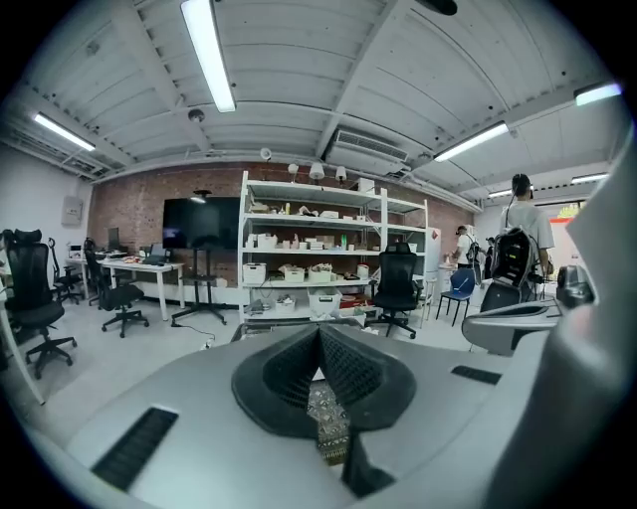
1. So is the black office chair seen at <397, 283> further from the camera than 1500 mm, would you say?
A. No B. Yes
B
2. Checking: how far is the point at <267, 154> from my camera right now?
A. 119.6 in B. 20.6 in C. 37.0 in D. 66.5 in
D
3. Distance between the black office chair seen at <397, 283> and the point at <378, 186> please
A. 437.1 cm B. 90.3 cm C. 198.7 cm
C
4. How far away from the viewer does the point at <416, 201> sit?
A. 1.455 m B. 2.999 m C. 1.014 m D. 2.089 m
B
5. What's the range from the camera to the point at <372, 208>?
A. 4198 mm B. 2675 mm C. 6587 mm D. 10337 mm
B
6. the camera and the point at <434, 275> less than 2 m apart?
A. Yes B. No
B
